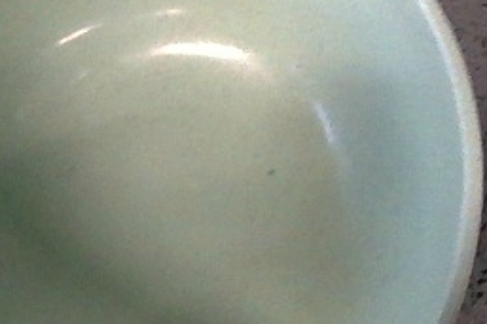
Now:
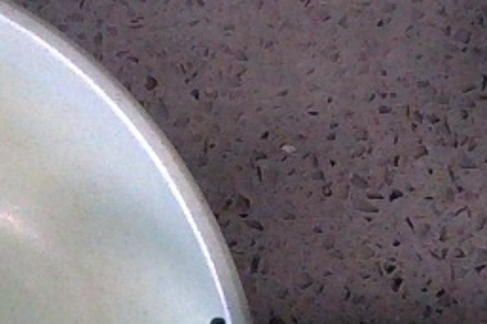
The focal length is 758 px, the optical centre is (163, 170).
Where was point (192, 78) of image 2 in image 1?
out of view
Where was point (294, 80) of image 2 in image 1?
out of view
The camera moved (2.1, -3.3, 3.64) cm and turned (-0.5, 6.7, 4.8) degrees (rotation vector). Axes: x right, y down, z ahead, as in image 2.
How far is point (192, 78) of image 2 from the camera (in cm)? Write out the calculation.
In image 1: out of view, so can't triangulate
Depth by eye: about 14.4 cm
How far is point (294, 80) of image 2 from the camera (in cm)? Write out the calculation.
In image 1: out of view, so can't triangulate
Depth by eye: about 14.0 cm
